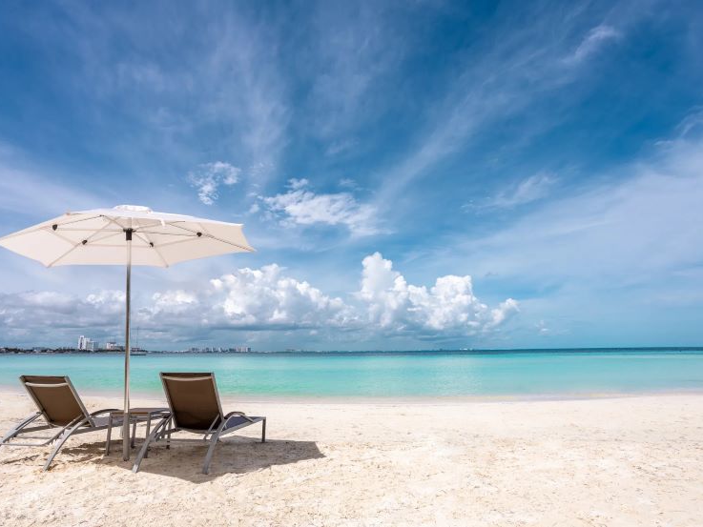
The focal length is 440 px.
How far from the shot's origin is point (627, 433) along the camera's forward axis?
671 centimetres

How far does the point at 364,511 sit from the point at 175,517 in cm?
143

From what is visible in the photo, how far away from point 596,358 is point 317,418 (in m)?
58.7

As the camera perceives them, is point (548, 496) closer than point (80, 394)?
Yes

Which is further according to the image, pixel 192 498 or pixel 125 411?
pixel 125 411

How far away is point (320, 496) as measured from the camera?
3.79 m

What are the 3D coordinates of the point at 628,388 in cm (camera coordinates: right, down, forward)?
(972, 440, 1580)

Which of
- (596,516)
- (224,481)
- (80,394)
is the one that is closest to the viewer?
(596,516)

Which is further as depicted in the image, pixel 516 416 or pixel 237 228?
pixel 516 416

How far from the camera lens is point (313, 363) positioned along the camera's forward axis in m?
45.7

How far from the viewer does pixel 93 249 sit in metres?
5.74

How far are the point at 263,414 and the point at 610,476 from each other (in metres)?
6.24

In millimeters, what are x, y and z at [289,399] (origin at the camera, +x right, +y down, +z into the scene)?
(-1775, 3896, 12642)

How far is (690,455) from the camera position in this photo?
520 centimetres

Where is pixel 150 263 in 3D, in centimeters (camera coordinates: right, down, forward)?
(-274, 0, 599)

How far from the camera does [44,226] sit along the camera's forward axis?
4480 millimetres

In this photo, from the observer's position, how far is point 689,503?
364 cm

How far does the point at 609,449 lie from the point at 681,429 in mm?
2588

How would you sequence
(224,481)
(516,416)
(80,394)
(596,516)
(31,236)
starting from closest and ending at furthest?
1. (596,516)
2. (224,481)
3. (31,236)
4. (516,416)
5. (80,394)

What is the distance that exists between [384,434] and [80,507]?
13.5 feet

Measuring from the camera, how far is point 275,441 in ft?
19.3

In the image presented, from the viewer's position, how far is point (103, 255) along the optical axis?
5922 millimetres

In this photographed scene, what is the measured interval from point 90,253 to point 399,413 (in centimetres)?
622
